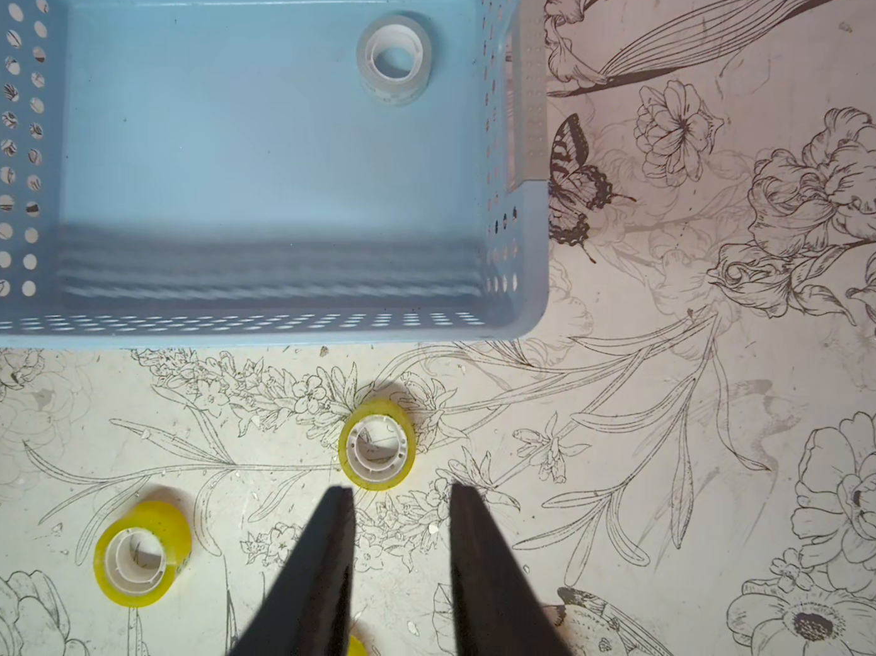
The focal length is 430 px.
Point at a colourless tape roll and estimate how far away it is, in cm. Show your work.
Pixel: (396, 46)
Edges: (358, 60), (432, 60)
Size in pixels = 432 - 358 = 74 px
Actual size ≈ 4.5 cm
Depth = focal length * actual size / size in pixels = 430 * 4.5 / 74 = 26.1 cm
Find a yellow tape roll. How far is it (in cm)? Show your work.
Pixel: (144, 547)
Edges: (105, 530), (176, 574)
Size in pixels = sqrt((176 - 105)^2 + (574 - 530)^2) = 84 px
Actual size ≈ 4.7 cm
Depth = focal length * actual size / size in pixels = 430 * 4.7 / 84 = 24.1 cm
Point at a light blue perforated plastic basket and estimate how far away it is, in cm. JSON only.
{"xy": [220, 203], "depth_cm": 27.2}
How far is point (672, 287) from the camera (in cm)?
26.7
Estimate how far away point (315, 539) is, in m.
0.08
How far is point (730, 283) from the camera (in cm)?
26.7
